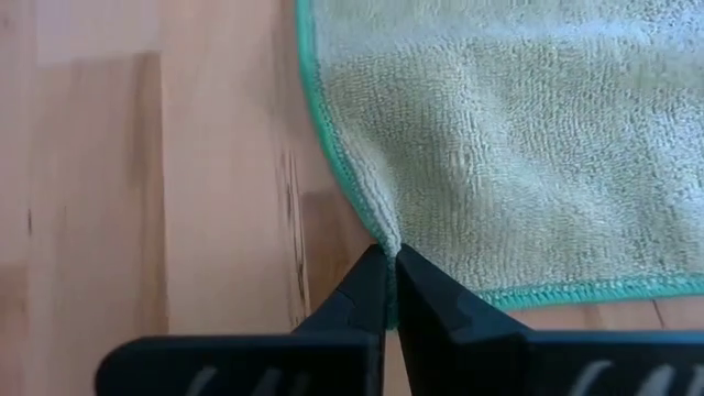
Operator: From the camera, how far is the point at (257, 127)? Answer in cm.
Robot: 11.0
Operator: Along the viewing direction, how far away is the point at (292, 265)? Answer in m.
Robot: 0.104
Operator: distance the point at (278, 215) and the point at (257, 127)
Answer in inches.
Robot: 1.1
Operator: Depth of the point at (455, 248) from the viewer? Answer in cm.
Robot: 10.5
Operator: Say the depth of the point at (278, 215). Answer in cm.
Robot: 10.6
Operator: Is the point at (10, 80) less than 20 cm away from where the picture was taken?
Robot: Yes
